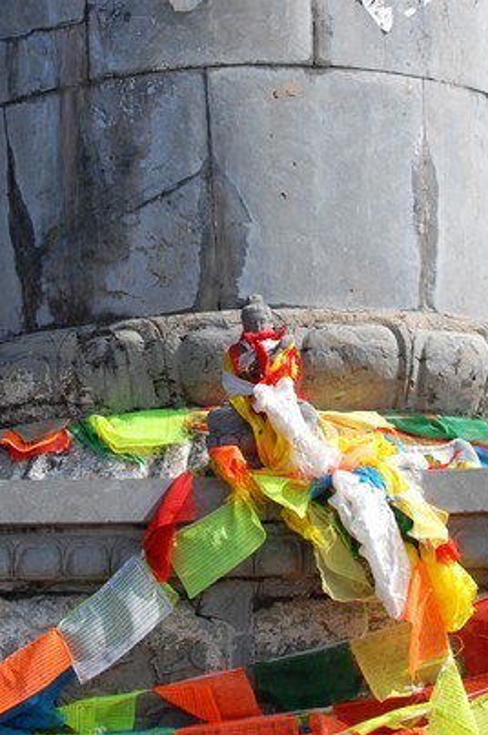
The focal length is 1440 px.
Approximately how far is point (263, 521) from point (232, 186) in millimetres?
1323

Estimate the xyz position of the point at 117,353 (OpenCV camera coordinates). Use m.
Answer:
(-0.44, -0.05, 4.98)

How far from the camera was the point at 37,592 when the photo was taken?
4321 mm

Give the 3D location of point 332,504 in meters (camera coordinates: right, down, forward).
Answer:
(0.25, 0.38, 4.16)

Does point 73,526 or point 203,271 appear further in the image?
point 203,271

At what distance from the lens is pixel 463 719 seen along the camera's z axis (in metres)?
3.99

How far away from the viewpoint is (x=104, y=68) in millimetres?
5130

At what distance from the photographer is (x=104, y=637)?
4.16 metres

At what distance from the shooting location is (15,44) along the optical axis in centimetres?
529

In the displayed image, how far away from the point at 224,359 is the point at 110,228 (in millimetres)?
656

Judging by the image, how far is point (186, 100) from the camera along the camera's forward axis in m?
5.05

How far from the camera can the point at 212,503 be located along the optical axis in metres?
4.24

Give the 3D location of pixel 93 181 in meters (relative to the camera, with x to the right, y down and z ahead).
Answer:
(-0.54, -0.67, 5.12)

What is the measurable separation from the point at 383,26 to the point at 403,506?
1938 millimetres

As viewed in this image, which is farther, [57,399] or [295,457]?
[57,399]

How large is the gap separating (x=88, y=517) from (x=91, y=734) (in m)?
0.59

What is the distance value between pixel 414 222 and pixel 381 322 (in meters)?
0.41

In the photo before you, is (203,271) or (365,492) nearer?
(365,492)

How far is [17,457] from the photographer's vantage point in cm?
505

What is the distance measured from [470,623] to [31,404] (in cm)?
177

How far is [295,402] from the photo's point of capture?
14.4 feet
